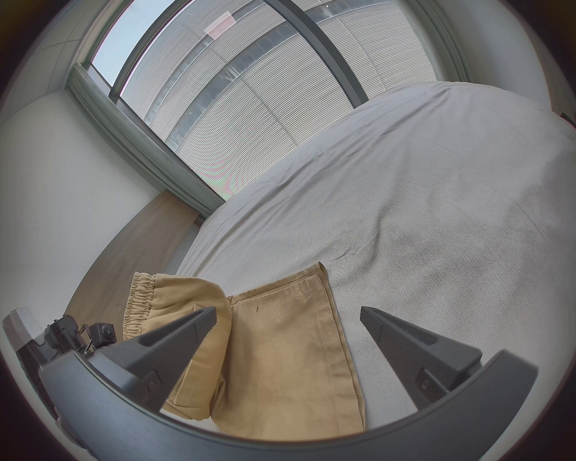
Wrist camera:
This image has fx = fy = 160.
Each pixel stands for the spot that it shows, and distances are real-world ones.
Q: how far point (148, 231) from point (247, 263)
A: around 102.9 centimetres
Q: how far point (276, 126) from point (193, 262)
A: around 107.0 centimetres
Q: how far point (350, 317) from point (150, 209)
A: around 142.3 centimetres
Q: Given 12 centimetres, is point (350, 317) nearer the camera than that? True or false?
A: false
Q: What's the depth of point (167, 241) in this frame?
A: around 97.7 centimetres
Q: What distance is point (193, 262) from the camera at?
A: around 73.8 centimetres
